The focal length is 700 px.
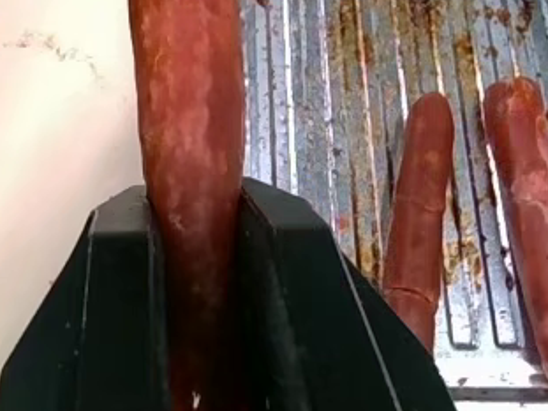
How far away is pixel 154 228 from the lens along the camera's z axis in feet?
0.27

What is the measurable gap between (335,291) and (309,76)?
179 millimetres

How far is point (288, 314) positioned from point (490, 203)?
17.5 cm

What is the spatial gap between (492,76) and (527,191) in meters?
0.05

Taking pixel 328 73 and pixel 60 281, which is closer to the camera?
pixel 60 281

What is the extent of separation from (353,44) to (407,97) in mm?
26

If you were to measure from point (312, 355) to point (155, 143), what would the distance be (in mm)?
36

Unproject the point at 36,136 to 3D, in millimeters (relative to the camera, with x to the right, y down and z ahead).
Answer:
(-84, -24, 238)

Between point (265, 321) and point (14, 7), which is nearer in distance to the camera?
point (265, 321)

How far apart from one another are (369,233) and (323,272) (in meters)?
0.16

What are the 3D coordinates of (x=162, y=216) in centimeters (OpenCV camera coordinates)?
(-1.4, 0.1, 8.6)

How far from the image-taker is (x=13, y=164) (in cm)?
23.4

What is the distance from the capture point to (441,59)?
24.3cm

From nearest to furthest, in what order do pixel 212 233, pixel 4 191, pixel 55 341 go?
pixel 55 341 < pixel 212 233 < pixel 4 191

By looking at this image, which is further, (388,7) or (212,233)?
(388,7)

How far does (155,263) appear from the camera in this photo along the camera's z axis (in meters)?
0.07

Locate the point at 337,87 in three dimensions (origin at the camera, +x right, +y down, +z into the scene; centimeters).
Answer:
(2.1, -4.0, 24.1)

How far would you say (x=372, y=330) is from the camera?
6.9cm

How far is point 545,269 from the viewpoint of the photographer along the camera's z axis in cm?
21.1

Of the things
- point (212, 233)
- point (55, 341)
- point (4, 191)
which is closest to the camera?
point (55, 341)

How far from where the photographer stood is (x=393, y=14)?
9.75 inches

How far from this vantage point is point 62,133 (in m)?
0.24

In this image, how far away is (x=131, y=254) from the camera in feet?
0.24
